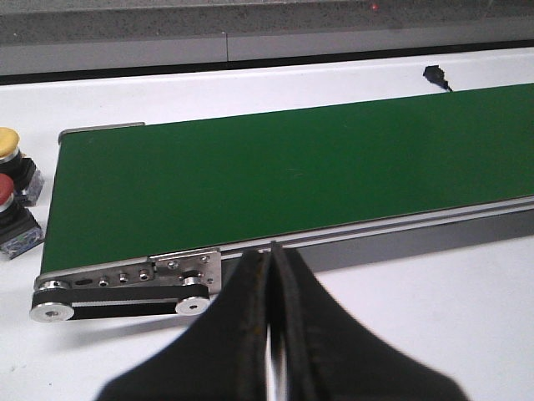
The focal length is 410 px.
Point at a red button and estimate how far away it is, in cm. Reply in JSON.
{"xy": [6, 183], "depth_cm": 33.9}
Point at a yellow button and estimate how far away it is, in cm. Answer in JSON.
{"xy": [10, 138], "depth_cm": 37.6}
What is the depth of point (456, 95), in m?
0.452
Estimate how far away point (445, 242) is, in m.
0.404
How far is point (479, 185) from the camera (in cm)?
36.5
